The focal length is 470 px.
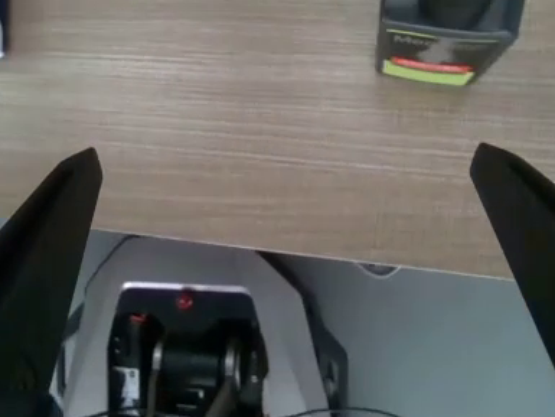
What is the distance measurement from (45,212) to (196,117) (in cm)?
24.9

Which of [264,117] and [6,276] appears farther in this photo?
[264,117]

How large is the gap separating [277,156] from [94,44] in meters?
0.168

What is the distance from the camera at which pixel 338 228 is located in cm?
32.4

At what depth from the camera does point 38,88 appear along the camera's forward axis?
1.164 feet

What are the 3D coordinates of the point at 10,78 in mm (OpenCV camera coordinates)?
(-214, -104, 359)

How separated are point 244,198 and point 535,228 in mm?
241

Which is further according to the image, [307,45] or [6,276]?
[307,45]

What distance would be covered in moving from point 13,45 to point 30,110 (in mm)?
57

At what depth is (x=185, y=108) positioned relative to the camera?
1.106ft

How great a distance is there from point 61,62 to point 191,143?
0.415ft

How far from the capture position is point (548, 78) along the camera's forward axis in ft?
1.016

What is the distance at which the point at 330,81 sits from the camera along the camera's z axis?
324 millimetres

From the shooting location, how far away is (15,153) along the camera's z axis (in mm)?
356

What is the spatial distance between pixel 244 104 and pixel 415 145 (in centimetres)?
12.0

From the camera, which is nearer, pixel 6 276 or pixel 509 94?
pixel 6 276

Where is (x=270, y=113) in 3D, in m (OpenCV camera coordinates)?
(-0.006, -0.067, 0.329)

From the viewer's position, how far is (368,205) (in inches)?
12.66

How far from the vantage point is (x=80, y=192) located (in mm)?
111

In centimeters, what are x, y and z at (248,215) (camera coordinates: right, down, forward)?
(-2.1, 0.5, 33.2)

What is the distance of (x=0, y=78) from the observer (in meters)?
0.360
